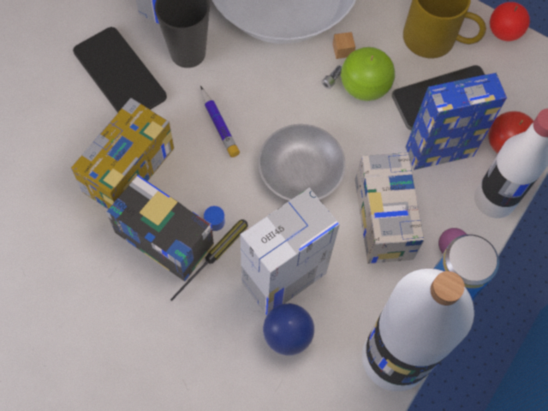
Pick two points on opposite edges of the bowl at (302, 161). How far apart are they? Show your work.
Actual size ~ 12.2 cm
Endpoints: (259, 164), (344, 159)
Apparent size = sqrt((344 - 259)**2 + (164 - 159)**2) = 85 px
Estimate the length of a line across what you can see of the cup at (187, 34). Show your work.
Actual size ~ 6.2 cm
Endpoints: (163, 34), (206, 34)
Apparent size = 206 - 163 = 43 px
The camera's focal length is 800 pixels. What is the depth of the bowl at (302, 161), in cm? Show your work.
Depth = focal length * actual size / apparent size = 800 * 12.2 / 85 = 114.8 cm
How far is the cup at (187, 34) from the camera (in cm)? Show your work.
Depth = focal length * actual size / apparent size = 800 * 6.2 / 43 = 115.3 cm
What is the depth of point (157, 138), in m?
1.091
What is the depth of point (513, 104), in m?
1.213
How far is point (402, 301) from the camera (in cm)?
82.5
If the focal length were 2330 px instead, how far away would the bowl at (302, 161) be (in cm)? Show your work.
Depth = focal length * actual size / apparent size = 2330 * 12.2 / 85 = 334.4 cm
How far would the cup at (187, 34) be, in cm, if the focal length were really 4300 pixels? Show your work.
Depth = focal length * actual size / apparent size = 4300 * 6.2 / 43 = 620.0 cm
